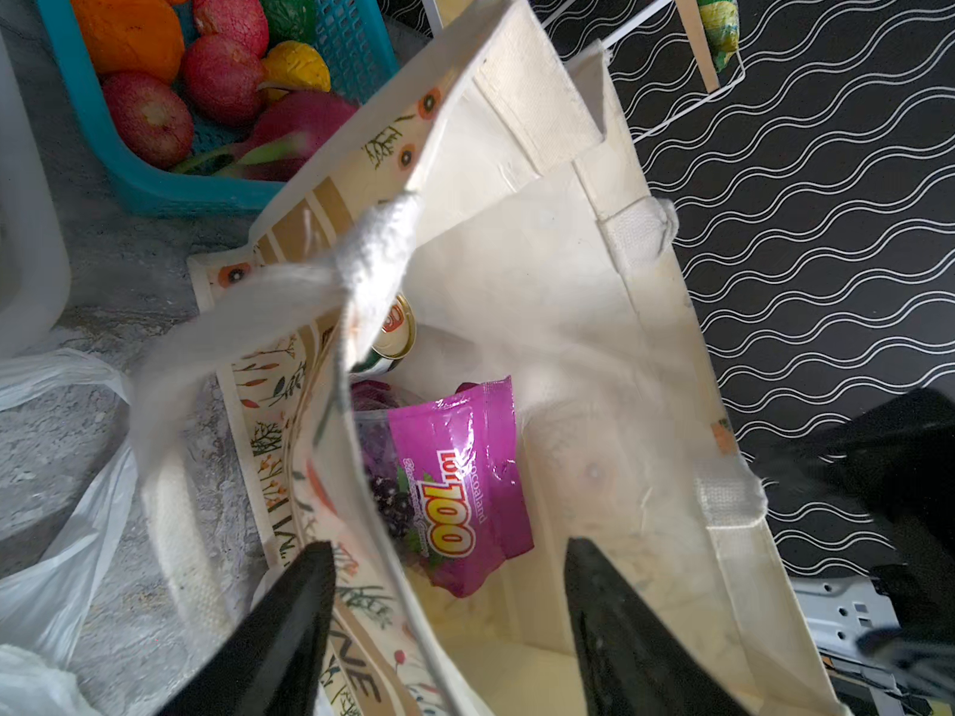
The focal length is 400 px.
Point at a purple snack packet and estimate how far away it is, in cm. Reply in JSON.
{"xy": [437, 448], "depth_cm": 25.7}
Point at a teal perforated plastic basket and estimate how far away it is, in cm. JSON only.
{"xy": [354, 46], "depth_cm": 39.4}
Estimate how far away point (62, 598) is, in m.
0.208
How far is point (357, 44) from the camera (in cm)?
39.2
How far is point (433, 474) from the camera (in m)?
0.260
